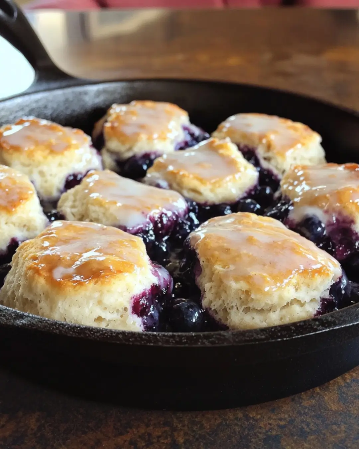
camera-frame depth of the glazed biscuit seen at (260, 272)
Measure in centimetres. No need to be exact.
31 centimetres

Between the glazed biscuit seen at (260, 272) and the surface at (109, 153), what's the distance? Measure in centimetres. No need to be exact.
16 centimetres

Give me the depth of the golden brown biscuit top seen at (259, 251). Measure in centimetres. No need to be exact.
32 centimetres

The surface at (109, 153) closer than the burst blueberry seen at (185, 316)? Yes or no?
no

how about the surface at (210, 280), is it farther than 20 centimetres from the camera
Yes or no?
yes

